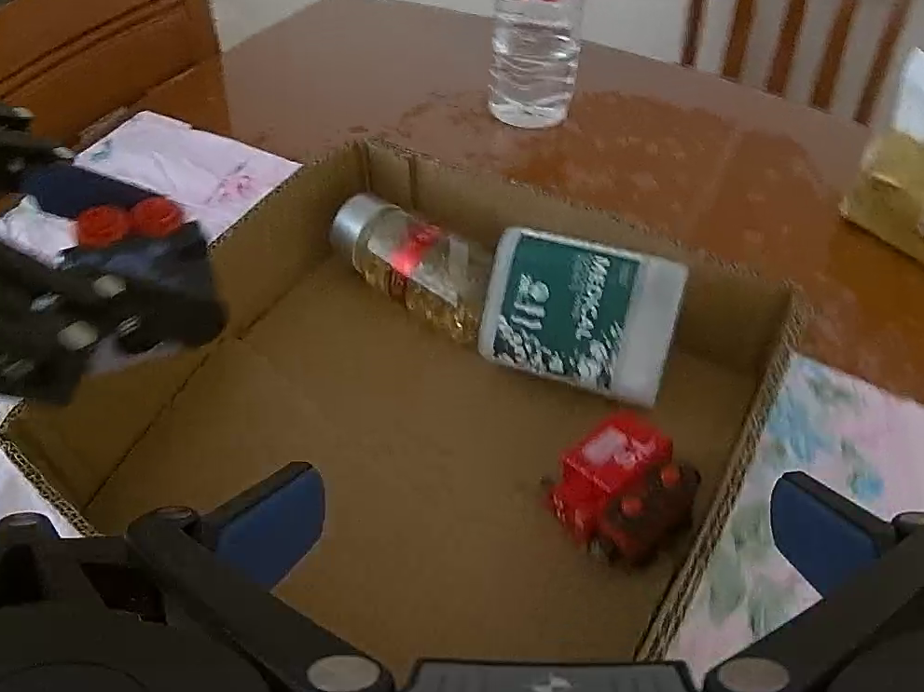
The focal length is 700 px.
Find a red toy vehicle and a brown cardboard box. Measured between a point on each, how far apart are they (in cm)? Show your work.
Red toy vehicle: pixel (622, 491), depth ≈ 25.2 cm
Brown cardboard box: pixel (441, 554), depth ≈ 25.9 cm
Offset in the image plane ≈ 7.5 cm
Depth offset = 25.9 - 25.2 = 0.7 cm
Distance = √(offset in the image plane² + depth offset²) = √(7.5² + 0.7²) = 7.5 cm
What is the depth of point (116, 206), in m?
0.195
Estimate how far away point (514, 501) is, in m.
0.278
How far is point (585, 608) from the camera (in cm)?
24.6
